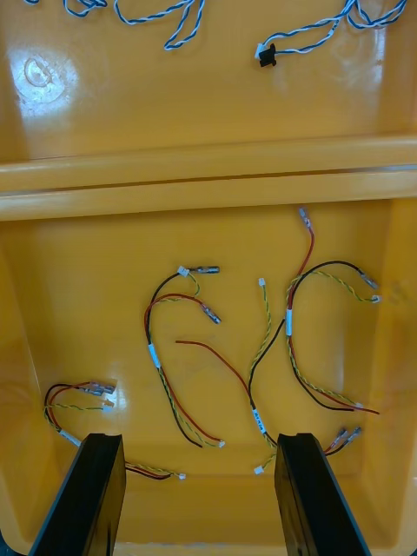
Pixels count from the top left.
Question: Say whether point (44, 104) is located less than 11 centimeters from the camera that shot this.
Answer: no

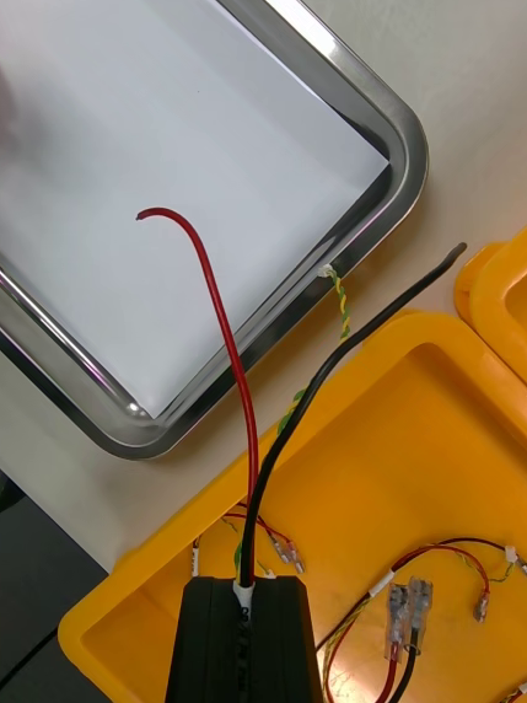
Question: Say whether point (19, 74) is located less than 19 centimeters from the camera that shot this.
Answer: no

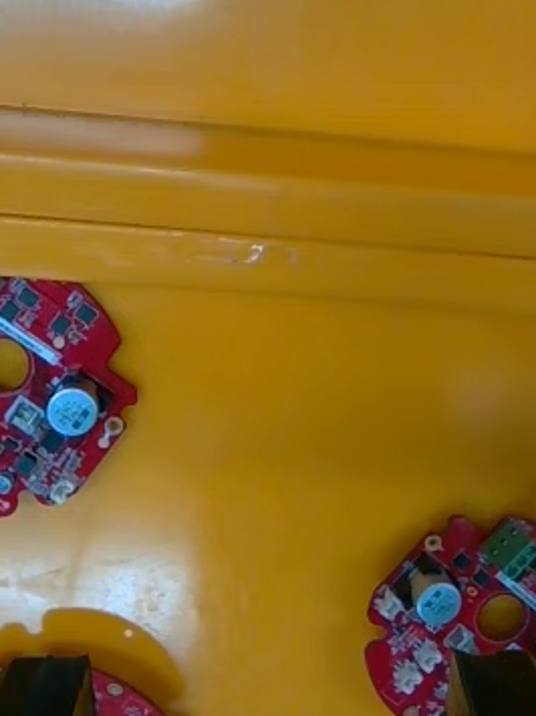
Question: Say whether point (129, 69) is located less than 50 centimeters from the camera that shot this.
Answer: yes

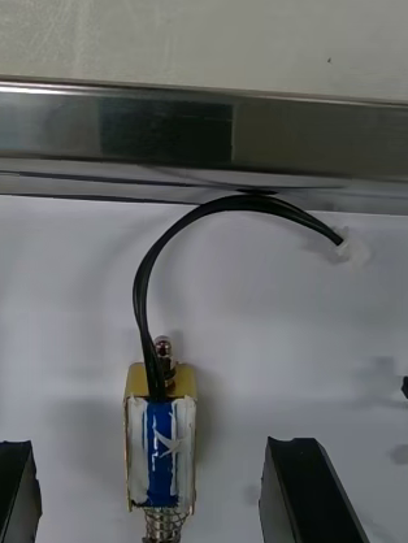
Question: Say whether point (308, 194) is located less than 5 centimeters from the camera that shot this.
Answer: no

